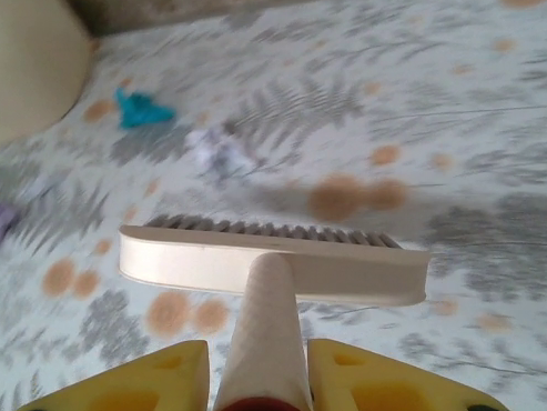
Operator: Is the small teal scrap at (142, 109) located more distant from the camera compared to the surface at (397, 300)? (Y/N)
Robot: Y
Operator: need distance the surface at (397, 300) to the small teal scrap at (142, 109)
(in cm) No need to be exact.
Robot: About 36 cm
Operator: Estimate the real-world distance between the surface at (327, 13) and the surface at (98, 109). (in cm) No need to be exact.
Robot: About 32 cm
Operator: depth from camera for the surface at (50, 153)
(in cm) No need to be exact.
Robot: About 55 cm
Operator: Does the camera see the surface at (327, 13) from a shorter distance than the surface at (141, 0)? (Y/N)
Robot: Y
Operator: What depth does the camera see the surface at (98, 109) at? (in cm) No need to be exact.
Robot: About 56 cm
Operator: dist the surface at (141, 0) to the surface at (310, 33)? (in cm) No need to be exact.
Robot: About 31 cm
Operator: I want to know how far the surface at (155, 41) is from the camera. (in cm) No need to be exact.
Robot: About 60 cm
